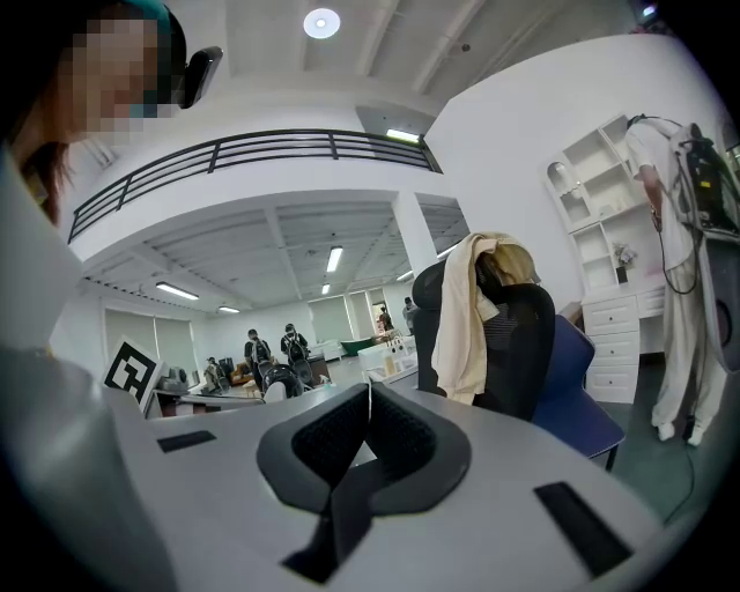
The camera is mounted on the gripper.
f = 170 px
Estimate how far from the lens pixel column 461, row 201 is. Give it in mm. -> 2069 millimeters
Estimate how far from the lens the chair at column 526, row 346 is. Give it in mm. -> 281 millimeters
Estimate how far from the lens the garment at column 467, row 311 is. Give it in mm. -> 356 millimeters
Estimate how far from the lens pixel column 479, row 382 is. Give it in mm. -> 349 millimeters
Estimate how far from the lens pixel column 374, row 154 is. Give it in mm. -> 2100 millimeters
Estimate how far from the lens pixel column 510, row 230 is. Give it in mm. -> 1571 millimeters
